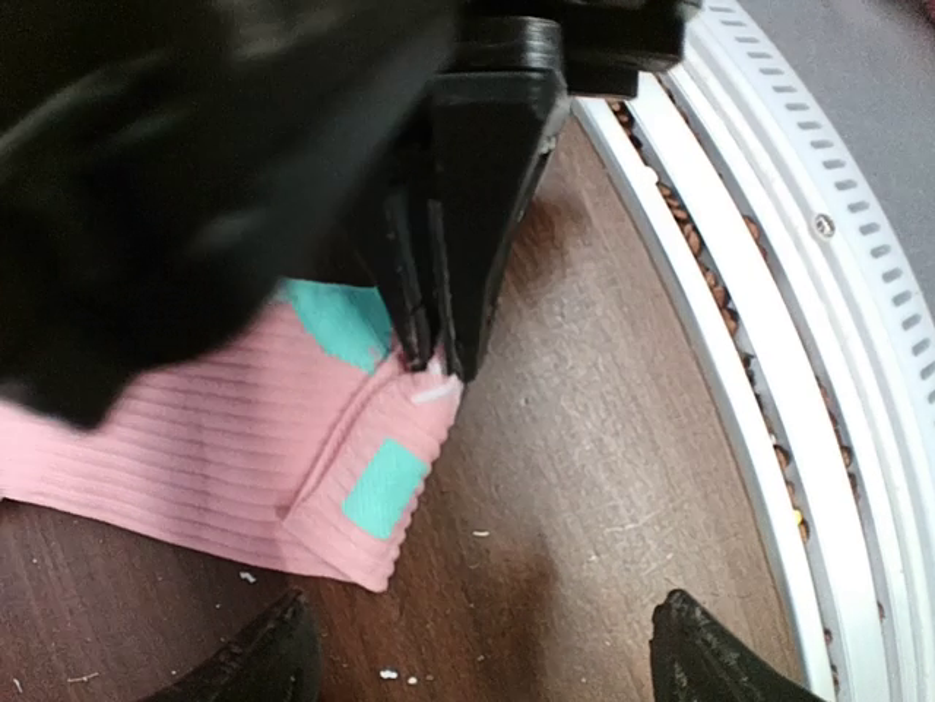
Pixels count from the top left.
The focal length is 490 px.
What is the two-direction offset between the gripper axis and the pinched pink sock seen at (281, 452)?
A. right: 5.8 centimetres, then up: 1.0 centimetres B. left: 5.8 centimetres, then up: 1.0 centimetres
B.
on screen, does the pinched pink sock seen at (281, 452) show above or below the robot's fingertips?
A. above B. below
A.
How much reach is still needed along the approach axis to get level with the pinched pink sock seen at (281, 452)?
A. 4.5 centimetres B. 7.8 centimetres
A.
